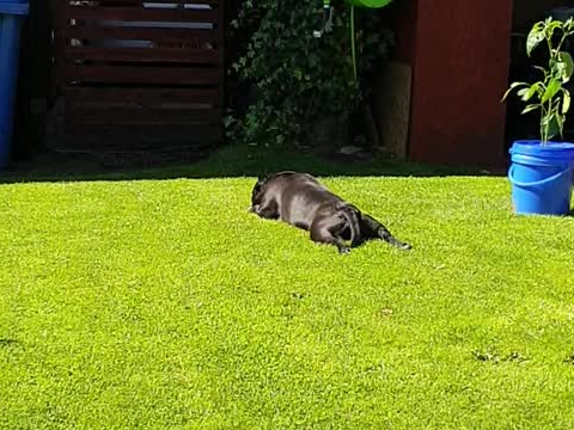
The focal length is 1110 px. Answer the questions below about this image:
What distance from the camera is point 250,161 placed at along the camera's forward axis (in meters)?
7.89

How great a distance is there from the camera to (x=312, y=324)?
161 inches

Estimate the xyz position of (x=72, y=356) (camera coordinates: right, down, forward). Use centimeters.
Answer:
(-72, 48, 372)

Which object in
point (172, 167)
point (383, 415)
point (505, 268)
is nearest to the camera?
point (383, 415)

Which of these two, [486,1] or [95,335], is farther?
[486,1]

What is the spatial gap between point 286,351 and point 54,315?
920 mm

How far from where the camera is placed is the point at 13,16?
820cm

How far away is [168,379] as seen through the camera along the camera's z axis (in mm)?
3561

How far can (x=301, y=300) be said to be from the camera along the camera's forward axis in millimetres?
4372

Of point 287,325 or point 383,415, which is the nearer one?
point 383,415

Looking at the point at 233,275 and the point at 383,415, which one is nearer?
the point at 383,415

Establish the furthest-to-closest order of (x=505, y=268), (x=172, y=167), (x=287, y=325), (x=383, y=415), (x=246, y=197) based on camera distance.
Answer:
(x=172, y=167) > (x=246, y=197) > (x=505, y=268) > (x=287, y=325) > (x=383, y=415)

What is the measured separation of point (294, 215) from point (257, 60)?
3.02 meters

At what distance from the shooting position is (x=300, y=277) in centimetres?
467

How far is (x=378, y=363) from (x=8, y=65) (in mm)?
5390

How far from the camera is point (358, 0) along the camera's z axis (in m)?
8.04

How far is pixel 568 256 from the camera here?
16.8ft

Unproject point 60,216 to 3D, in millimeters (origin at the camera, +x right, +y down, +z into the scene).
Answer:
(-1185, 9, 5766)

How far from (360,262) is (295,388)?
149cm

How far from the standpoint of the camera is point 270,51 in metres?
8.41

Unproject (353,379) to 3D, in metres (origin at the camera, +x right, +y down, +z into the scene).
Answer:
(0.22, 0.53, 3.60)

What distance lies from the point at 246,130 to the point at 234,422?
213 inches

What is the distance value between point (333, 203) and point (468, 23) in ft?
10.6
